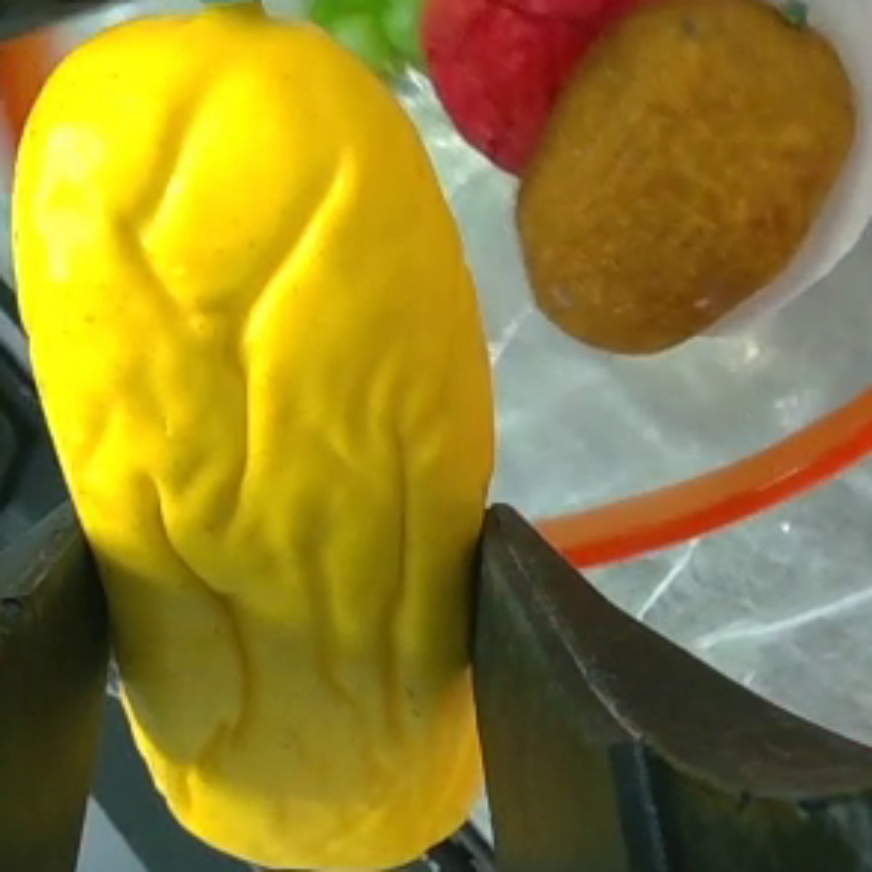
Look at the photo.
| the yellow fruit at (x=254, y=322) observed depth | 10.8 cm |
| object width the yellow fruit at (x=254, y=322) | 4.4 cm |
